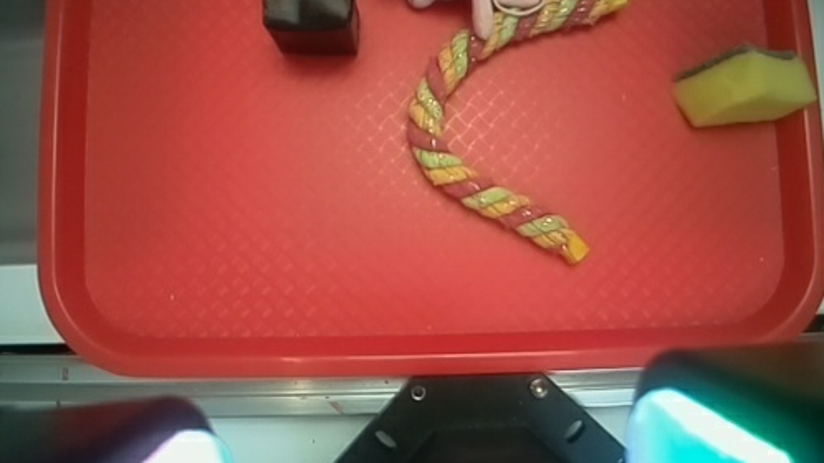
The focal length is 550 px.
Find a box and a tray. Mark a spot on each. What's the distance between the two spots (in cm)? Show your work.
Box: pixel (311, 14), depth ≈ 24.3 cm
Tray: pixel (234, 247), depth ≈ 28.1 cm
Difference in the image plane ≈ 11.6 cm
Depth difference = 28.1 − 24.3 = 3.8 cm
Distance = √(difference in the image plane² + depth difference²) = √(11.6² + 3.8²) = 12.2 cm
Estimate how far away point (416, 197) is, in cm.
28.4
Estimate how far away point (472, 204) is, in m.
0.28
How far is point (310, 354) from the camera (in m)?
0.27
